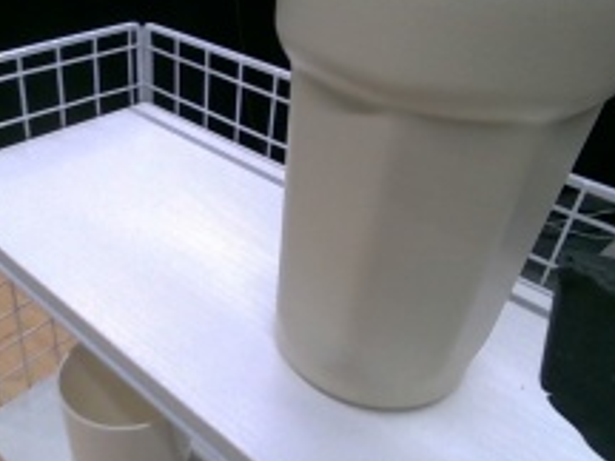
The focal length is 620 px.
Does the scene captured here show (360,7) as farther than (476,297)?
No

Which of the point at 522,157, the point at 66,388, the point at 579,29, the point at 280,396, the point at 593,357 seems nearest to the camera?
the point at 593,357

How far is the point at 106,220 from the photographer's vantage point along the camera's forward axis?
0.899 ft

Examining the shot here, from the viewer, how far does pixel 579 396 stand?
9.1 centimetres

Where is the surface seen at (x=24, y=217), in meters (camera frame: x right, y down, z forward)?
(-0.129, -0.006, 0.267)

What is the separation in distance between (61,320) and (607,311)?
0.666ft

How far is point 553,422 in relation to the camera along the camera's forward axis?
21.3cm

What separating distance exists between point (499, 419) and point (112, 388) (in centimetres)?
21.4

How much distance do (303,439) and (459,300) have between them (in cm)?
6.3

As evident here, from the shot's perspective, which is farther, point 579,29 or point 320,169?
point 320,169

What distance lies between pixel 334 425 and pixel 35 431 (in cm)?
26.8

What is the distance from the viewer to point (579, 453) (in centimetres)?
20.4

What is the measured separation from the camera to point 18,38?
1.409 meters

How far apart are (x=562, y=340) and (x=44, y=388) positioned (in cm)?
39.4

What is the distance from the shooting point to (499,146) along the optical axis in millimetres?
146

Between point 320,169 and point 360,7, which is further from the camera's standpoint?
point 320,169

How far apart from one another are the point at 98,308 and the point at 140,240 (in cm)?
4.7

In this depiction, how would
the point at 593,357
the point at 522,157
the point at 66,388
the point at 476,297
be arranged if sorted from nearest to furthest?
the point at 593,357, the point at 522,157, the point at 476,297, the point at 66,388

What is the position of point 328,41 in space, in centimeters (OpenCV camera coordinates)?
(0.4, -4.3, 14.2)

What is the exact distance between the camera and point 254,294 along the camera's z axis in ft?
0.805

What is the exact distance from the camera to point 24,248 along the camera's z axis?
249 mm

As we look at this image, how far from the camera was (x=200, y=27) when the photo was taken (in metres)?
1.774

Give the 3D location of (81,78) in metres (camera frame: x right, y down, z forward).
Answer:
(-0.566, -0.382, 1.481)
